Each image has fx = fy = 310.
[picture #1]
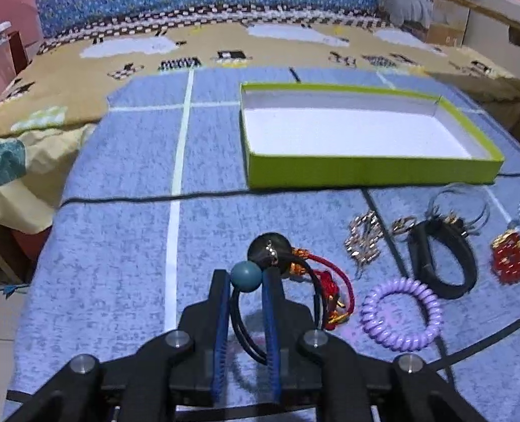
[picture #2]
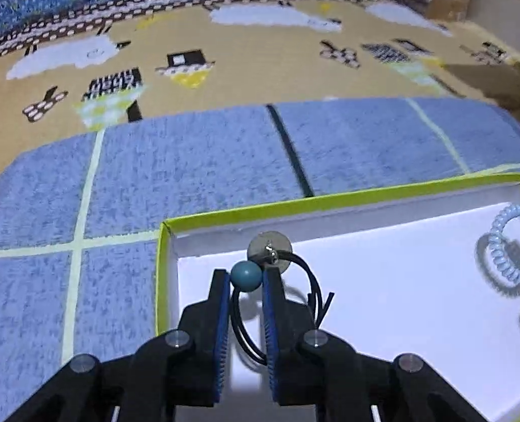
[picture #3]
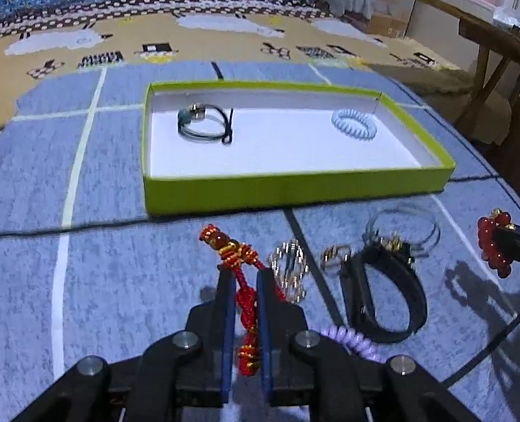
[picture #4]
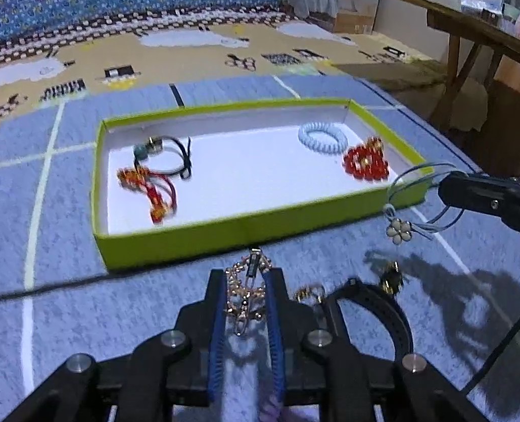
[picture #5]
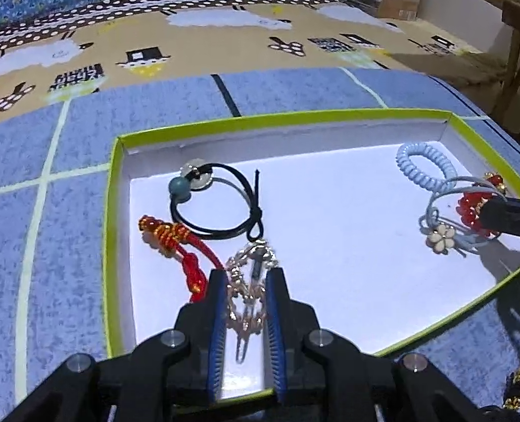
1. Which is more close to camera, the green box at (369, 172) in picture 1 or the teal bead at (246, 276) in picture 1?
teal bead
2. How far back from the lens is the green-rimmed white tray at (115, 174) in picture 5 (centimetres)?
15.4
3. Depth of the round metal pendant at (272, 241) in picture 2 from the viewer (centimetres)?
14.0
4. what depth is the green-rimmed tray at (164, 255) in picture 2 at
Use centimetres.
14.4
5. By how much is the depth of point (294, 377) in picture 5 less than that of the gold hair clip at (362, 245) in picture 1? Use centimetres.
14.7
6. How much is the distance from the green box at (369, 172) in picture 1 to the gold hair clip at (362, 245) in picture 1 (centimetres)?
6.9
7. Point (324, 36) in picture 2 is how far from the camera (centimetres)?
60.4
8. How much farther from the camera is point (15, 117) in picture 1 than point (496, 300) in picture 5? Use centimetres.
31.4
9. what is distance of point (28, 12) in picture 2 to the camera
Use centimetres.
73.1
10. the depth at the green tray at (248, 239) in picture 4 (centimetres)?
20.4
